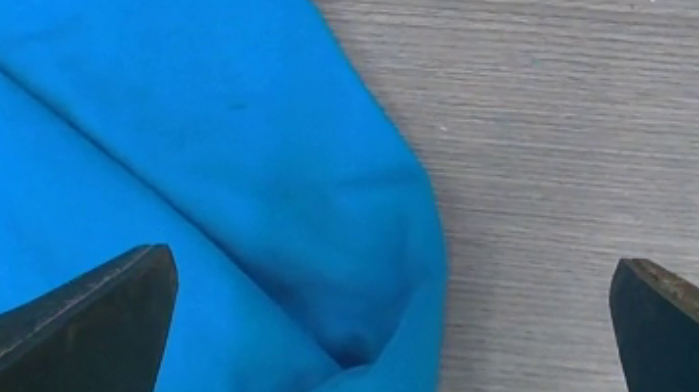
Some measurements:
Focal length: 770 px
- Assuming x increases rightward, does the blue cloth at x=49, y=57 have a larger x-coordinate than the image's centre pixel?
= no
- If the camera wanted to lean toward the blue cloth at x=49, y=57, which way would it lean, left or right?
= left
